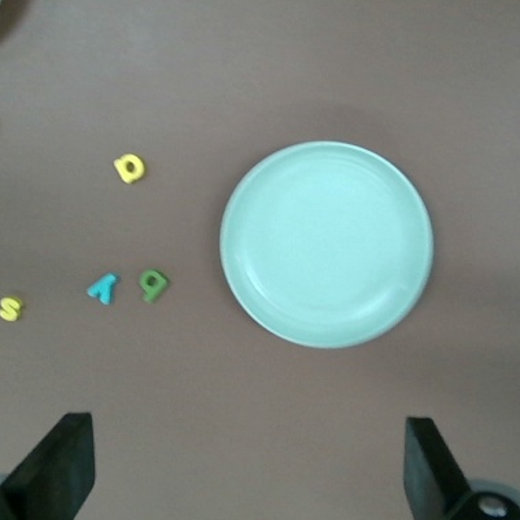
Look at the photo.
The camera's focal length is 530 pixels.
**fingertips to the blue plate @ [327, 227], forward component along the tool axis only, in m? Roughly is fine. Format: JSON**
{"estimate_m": 0.36}

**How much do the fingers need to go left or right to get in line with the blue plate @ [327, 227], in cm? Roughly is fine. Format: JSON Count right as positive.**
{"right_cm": 5}

